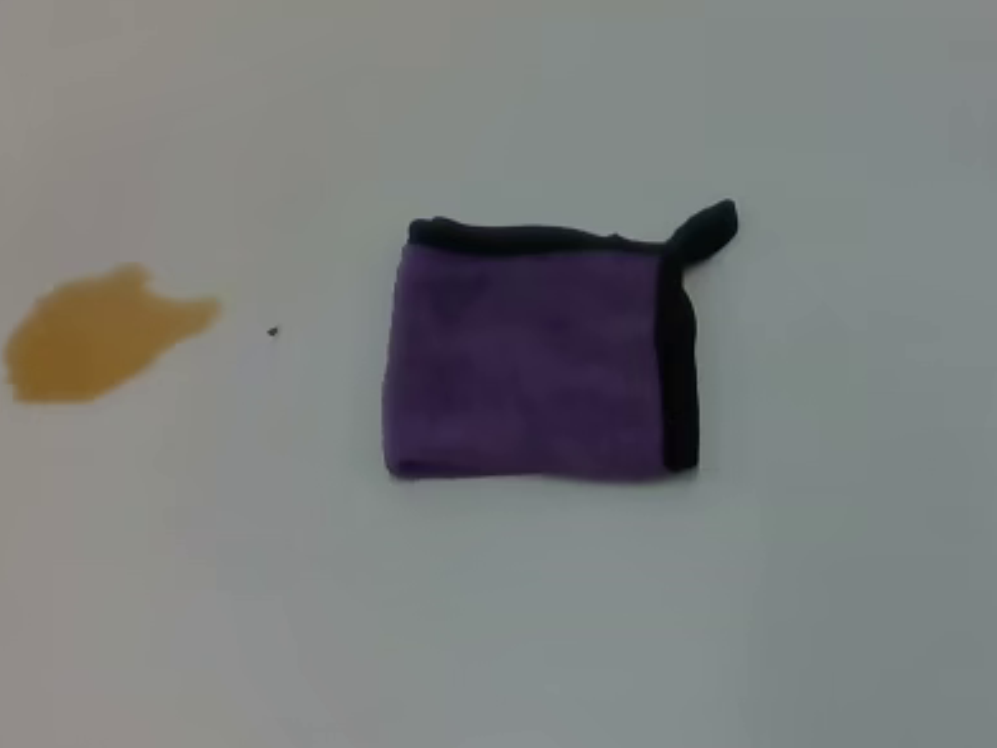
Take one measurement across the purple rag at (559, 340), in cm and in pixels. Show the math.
Real span ~ 11.2 cm
Edges: (390, 340), (693, 340)
Span in the image = 693 - 390 = 303 px
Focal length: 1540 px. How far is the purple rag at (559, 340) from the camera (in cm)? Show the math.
Distance = focal length * real span / span in the image = 1540 * 11.2 / 303 = 56.9 cm
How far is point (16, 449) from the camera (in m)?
0.563
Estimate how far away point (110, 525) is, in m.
0.545
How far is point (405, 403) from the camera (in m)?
0.556
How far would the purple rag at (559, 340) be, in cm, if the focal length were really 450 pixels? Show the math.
Distance = focal length * real span / span in the image = 450 * 11.2 / 303 = 16.6 cm
